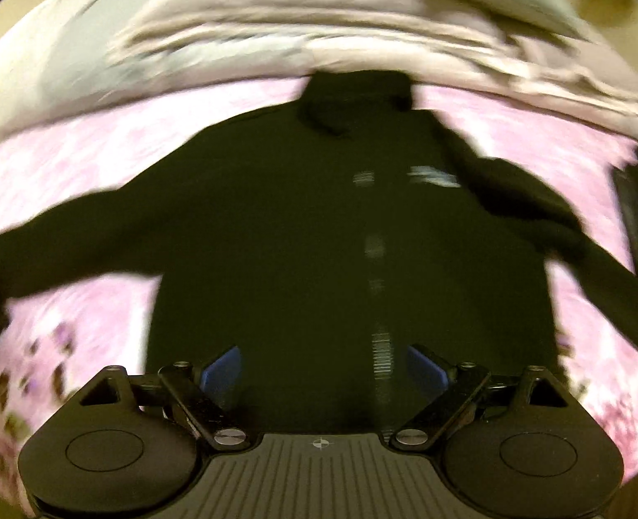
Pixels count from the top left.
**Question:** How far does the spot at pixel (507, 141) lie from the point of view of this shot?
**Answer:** 44.8 centimetres.

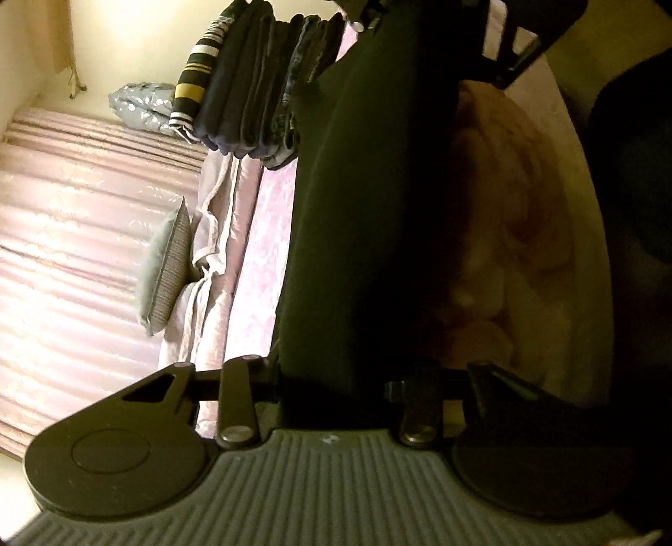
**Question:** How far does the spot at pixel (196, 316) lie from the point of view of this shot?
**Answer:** 79.7 centimetres.

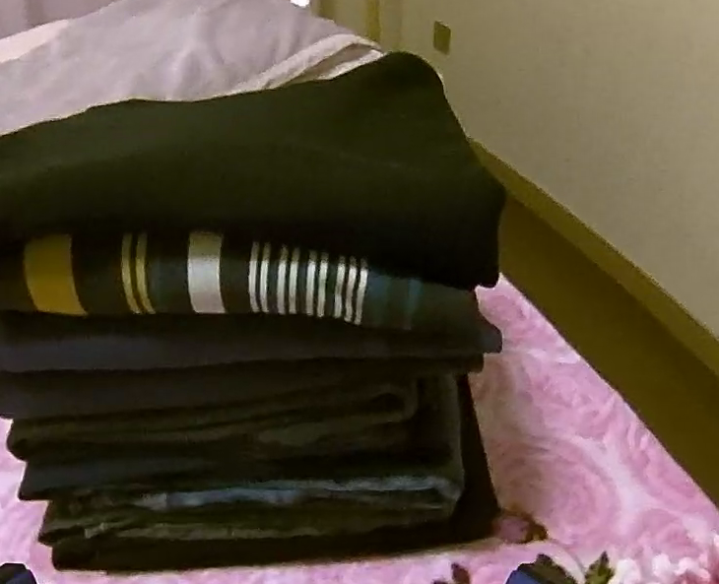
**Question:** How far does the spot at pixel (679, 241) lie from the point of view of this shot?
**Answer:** 152.7 centimetres.

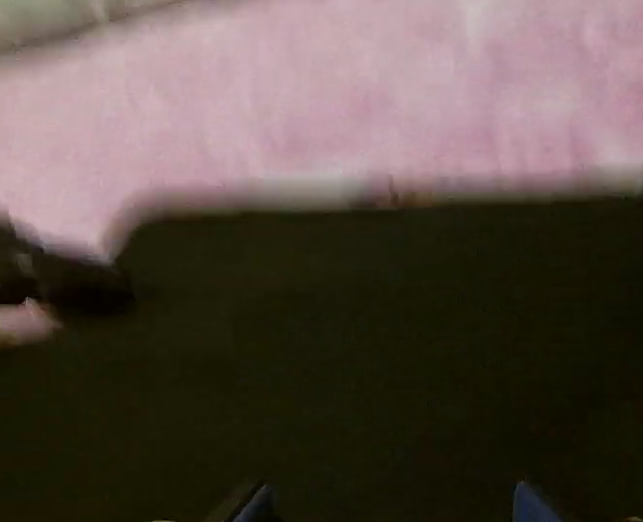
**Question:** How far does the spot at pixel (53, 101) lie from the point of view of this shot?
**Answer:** 69.0 centimetres.

